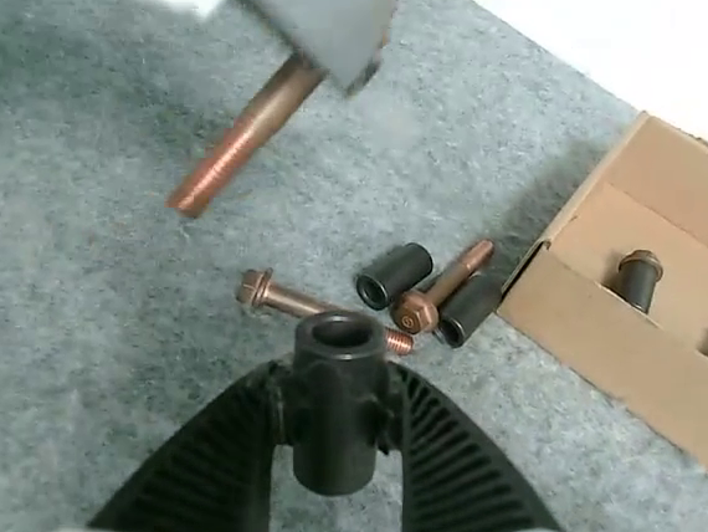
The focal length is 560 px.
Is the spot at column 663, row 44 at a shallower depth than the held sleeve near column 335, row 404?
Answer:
Nope.
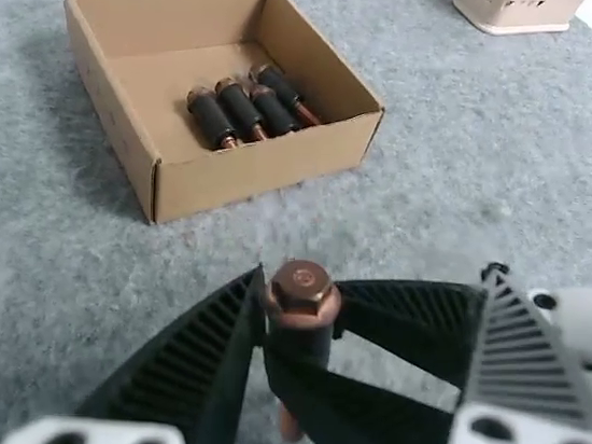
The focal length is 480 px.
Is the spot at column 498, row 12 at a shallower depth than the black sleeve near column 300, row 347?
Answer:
Nope.
